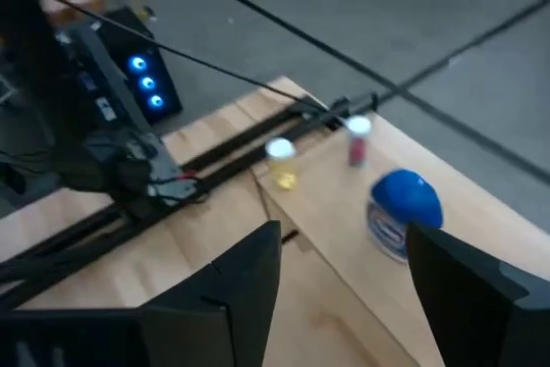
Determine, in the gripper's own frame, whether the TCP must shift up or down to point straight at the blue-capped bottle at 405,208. down
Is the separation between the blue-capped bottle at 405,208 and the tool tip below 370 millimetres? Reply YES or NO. YES
